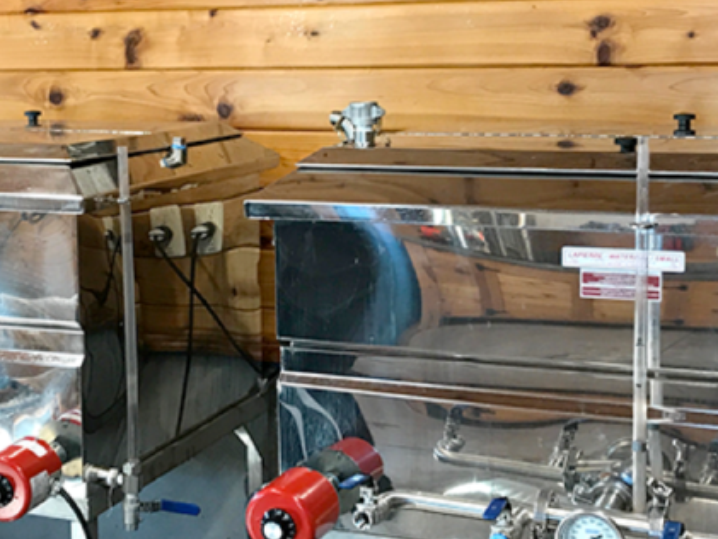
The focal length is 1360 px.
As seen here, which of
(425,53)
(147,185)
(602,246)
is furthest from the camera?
(425,53)

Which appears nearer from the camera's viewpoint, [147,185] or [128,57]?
[147,185]

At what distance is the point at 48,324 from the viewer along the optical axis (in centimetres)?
187

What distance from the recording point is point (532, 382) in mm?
1704

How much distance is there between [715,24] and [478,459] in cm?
94

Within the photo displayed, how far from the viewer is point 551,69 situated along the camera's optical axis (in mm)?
2368

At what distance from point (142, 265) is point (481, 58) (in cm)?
75

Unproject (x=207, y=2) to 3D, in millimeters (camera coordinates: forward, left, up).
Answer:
(2552, 288, 508)

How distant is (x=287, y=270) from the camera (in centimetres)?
178

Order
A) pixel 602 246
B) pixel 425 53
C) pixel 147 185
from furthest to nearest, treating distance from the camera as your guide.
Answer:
pixel 425 53 → pixel 147 185 → pixel 602 246

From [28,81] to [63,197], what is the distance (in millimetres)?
962

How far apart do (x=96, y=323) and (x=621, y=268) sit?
0.73 metres

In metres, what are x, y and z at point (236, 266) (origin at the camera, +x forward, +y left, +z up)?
(2.42, 0.22, 0.00)

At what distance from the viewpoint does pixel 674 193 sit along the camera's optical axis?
1646mm

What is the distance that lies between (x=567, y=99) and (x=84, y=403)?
1.00 m

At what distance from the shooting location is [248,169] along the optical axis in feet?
7.79

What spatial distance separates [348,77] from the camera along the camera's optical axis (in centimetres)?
249

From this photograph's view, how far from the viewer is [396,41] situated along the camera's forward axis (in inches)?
96.3

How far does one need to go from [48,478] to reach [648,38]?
1221 millimetres

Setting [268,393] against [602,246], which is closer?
[602,246]

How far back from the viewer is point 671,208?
1.62 metres

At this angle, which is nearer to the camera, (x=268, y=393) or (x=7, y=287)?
(x=7, y=287)

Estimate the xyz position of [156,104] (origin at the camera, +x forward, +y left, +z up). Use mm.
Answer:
(2616, 395, 321)
